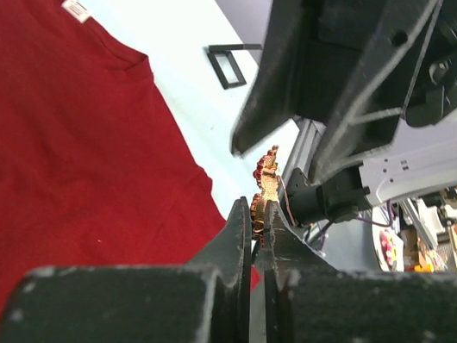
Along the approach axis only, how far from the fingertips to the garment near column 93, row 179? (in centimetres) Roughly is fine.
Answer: Approximately 12 centimetres.
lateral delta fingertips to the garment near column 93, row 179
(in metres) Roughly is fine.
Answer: Maybe 0.16 metres left.
